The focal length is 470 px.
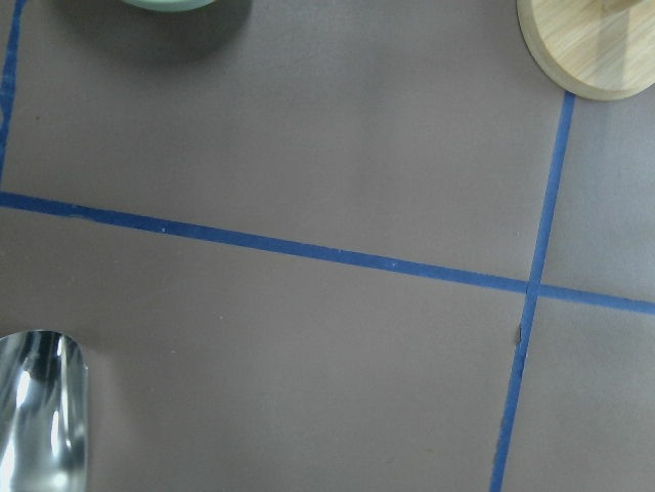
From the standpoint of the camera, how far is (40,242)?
1.049 ft

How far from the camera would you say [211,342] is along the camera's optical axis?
1.123 feet

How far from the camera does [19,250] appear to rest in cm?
31.8

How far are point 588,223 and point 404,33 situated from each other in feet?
0.70

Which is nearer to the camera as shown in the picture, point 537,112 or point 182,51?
point 182,51

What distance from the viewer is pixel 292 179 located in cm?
34.5

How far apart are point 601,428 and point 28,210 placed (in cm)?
47.5

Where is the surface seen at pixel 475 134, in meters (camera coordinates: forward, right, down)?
(0.366, 0.113, -0.085)

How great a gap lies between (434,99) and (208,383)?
270mm

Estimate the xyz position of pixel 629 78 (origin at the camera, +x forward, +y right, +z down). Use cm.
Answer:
(37.3, 23.9, -13.1)

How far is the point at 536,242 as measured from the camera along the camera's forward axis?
0.38 metres

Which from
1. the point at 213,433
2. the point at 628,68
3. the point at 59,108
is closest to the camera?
the point at 59,108

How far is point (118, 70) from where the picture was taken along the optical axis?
1.056ft

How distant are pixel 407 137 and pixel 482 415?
0.23 metres

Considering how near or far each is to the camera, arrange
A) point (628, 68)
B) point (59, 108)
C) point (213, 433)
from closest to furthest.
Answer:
point (59, 108)
point (213, 433)
point (628, 68)

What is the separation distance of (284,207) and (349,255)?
0.06 meters

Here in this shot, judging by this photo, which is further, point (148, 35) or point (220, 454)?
point (220, 454)

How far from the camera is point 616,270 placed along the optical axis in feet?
1.29

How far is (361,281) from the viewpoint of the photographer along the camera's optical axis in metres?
0.36

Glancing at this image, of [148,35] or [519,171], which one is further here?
[519,171]

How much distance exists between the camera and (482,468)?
1.255ft

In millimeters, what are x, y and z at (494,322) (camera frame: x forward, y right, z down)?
(378, 132, 62)

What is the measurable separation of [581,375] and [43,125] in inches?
17.72
